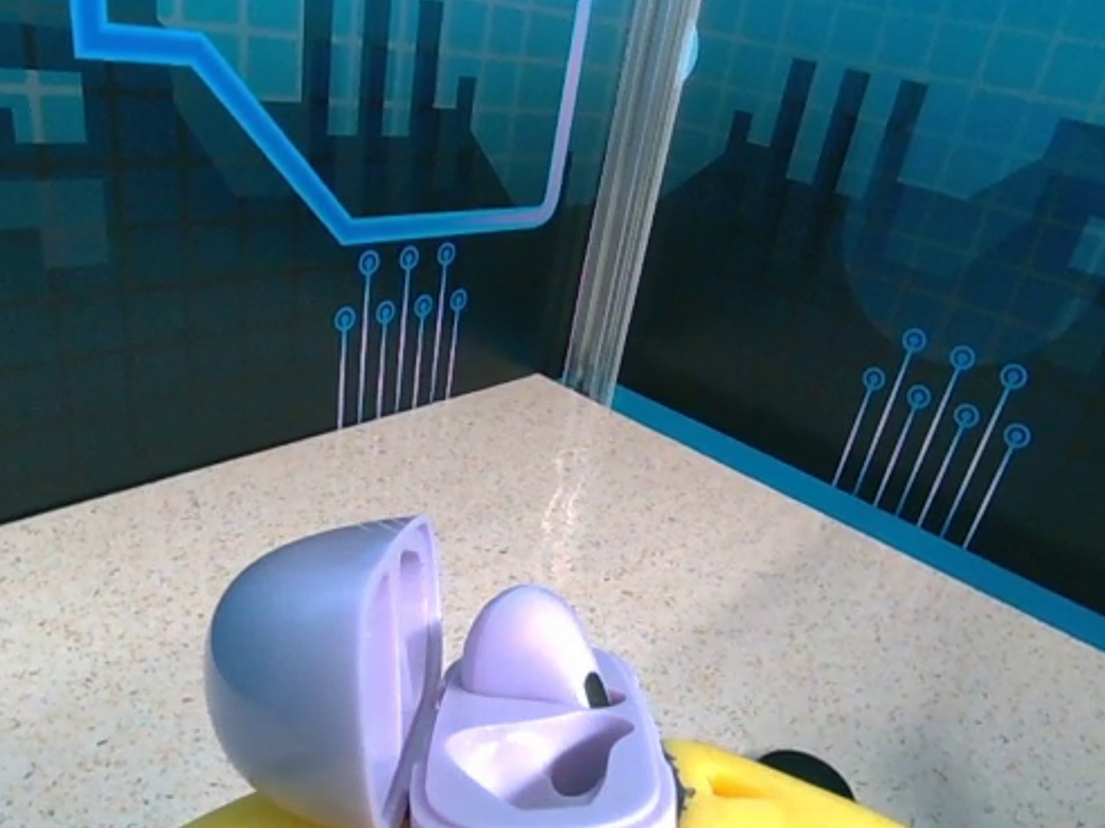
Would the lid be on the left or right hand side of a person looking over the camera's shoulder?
left
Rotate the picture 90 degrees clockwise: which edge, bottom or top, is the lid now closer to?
top
